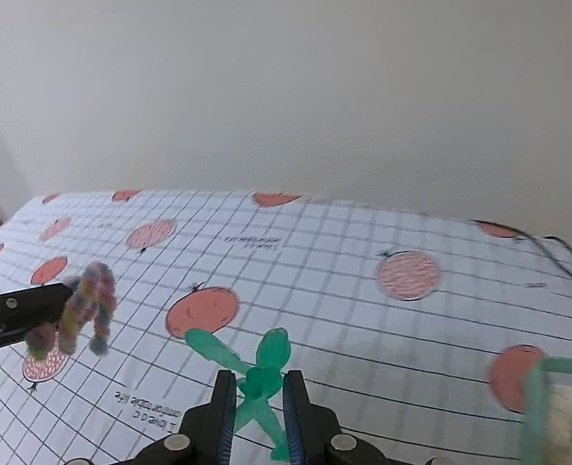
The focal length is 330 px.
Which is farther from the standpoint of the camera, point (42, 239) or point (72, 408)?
point (42, 239)

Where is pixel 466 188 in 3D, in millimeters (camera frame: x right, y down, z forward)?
(253, -72, 412)

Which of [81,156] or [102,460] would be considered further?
[81,156]

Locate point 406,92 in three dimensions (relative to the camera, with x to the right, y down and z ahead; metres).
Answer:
(0.155, -0.184, 0.379)

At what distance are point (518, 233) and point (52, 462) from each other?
1.785ft

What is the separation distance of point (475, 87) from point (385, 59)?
0.382 ft

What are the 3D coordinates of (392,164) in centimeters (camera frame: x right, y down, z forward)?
(15.0, -9.9, 44.1)

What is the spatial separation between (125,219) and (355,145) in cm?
36.2

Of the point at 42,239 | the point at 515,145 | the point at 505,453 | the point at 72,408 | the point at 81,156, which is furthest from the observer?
the point at 81,156

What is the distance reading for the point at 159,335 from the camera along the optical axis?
278 millimetres

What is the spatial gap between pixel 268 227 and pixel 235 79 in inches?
9.27

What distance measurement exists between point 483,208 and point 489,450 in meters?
0.344

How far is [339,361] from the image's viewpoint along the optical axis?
0.775ft

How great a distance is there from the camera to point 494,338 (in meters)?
0.229

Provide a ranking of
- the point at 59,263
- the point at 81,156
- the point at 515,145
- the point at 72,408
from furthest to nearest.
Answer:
1. the point at 81,156
2. the point at 59,263
3. the point at 515,145
4. the point at 72,408

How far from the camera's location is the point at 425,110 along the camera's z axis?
1.251ft

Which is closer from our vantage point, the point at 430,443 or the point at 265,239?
the point at 430,443

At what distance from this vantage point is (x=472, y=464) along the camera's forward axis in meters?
0.152

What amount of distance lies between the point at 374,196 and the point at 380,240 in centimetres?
14.3

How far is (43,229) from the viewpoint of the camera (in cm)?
52.5

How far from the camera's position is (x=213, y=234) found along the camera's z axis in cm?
39.7

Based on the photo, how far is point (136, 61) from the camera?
0.473 metres

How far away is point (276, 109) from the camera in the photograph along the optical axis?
457 mm
